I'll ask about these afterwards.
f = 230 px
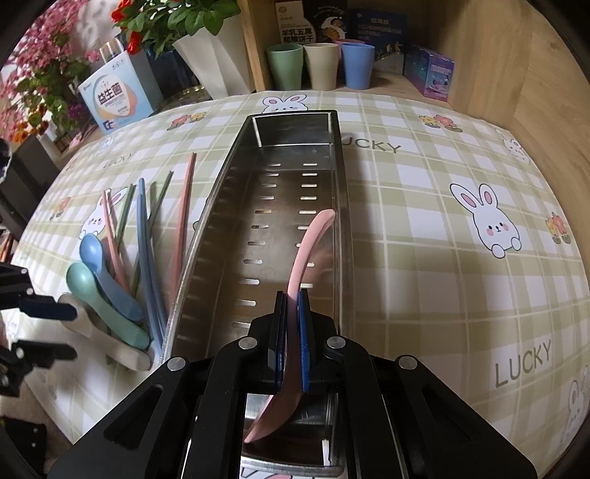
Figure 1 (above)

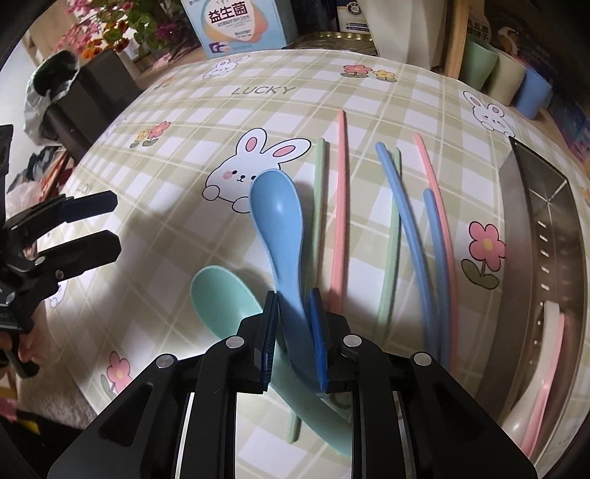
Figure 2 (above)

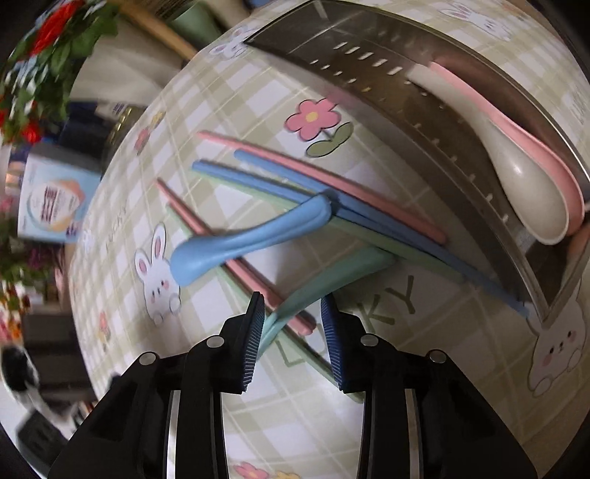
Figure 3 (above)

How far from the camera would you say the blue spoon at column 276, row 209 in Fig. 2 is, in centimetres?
Depth: 15.1 centimetres.
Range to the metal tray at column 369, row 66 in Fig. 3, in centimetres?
Roughly 13.4 centimetres from the viewpoint.
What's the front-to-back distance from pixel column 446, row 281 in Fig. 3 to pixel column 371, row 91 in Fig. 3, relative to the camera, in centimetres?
Estimated 2.9 centimetres.
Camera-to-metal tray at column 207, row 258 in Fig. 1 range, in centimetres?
I'd estimate 14.1 centimetres.
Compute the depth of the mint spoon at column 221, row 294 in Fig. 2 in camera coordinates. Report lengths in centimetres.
The mint spoon at column 221, row 294 in Fig. 2 sits about 13.2 centimetres away.
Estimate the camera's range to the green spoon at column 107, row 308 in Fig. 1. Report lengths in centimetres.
Its depth is about 13.7 centimetres.
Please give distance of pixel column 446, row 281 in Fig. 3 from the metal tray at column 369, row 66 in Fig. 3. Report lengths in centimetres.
roughly 16.8 centimetres
